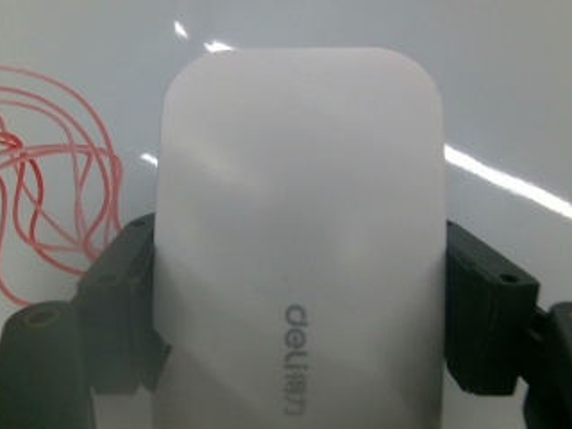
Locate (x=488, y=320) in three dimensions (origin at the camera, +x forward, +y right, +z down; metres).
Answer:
(0.071, 0.035, 0.019)

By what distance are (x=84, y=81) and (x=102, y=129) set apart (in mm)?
18

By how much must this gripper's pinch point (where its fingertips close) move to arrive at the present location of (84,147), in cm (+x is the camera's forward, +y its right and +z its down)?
(1.0, -6.5, -3.1)

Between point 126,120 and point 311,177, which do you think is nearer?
point 311,177

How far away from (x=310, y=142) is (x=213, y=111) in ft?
0.071

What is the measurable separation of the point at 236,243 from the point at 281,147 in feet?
0.072

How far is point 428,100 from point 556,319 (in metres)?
0.046

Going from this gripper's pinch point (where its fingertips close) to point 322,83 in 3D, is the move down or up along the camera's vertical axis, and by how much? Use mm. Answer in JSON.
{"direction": "up", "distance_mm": 36}

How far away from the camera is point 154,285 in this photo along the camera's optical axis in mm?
78

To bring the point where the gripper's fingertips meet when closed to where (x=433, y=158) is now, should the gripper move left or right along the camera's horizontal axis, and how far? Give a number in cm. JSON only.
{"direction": "right", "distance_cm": 3.1}

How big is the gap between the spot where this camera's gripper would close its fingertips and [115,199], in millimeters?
56

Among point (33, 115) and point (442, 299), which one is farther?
point (33, 115)

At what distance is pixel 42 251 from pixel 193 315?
79mm

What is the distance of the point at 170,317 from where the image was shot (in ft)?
0.255

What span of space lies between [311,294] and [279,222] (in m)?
0.015

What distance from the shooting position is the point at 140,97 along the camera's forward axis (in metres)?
0.121

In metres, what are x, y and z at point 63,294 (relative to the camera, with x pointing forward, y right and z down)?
(0.121, -0.073, 0.026)

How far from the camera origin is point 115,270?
0.228 feet

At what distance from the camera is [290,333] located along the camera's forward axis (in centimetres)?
7.5

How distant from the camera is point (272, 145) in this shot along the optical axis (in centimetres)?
8.1

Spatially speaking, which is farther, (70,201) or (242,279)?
(70,201)

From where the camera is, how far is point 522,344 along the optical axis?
0.072 metres

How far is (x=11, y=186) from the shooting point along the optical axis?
0.411 ft

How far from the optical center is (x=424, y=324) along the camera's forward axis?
79 millimetres

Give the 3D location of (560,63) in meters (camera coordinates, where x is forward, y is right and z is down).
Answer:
(0.126, 0.083, -0.046)
